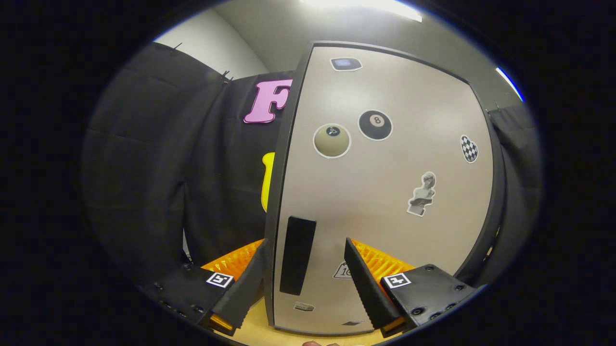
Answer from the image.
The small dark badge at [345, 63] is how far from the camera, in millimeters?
The depth is 184 mm.

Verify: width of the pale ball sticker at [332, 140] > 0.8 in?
Yes.

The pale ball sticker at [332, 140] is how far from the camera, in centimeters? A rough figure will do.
That's 18 cm.

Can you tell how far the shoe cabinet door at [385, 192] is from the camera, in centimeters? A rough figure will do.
Estimated at 17 cm.

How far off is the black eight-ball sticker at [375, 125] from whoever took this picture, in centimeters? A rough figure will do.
Roughly 17 cm from the viewpoint.

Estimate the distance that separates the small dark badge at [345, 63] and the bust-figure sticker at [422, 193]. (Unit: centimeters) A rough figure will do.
Best guess: 25 cm.

